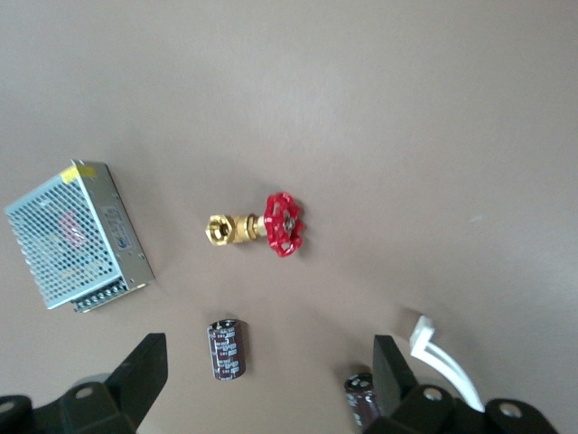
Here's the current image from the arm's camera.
Find the depth of the meshed power supply at 76,236. Answer in cm. Digits only. -> 32.4
Give me the depth of the valve at 262,231. Answer in cm. Digits only. -> 28.4
What distance is the dark capacitor at 226,348 from the camera at, in cm? Digits only. -> 30.9
depth of the point at 479,157
Answer in cm. Digits only. -> 26.5
Q: distance between the meshed power supply at 76,236 and the valve at 262,231, in cm? Digits only. -> 18.1
How far is it from the point at 60,412 over to the dark capacitor at 226,348, in cm? Digits only. -> 21.5
camera to the point at 452,133 distance pls
Answer in cm. Digits only. -> 26.8
